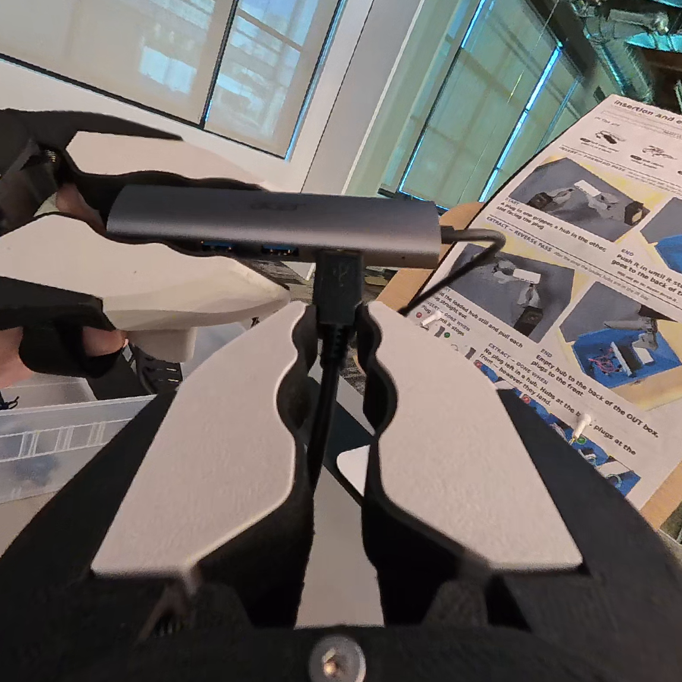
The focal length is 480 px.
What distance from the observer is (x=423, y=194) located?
4898mm

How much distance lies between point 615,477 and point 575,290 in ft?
0.562

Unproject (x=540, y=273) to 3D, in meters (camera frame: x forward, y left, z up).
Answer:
(0.477, -0.200, 0.068)

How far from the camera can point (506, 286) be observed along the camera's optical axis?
1.605ft

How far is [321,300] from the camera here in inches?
5.63

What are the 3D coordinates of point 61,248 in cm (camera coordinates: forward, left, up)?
(14.9, 8.7, 2.9)

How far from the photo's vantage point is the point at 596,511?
7.1cm

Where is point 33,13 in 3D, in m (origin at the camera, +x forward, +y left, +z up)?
(2.211, 1.429, 1.531)

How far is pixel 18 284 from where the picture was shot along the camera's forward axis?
0.141 m

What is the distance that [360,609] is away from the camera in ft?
1.376

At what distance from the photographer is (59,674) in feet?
0.177

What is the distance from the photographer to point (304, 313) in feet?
0.396

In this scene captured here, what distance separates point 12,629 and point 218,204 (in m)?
0.130

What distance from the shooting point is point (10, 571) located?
6.4 centimetres
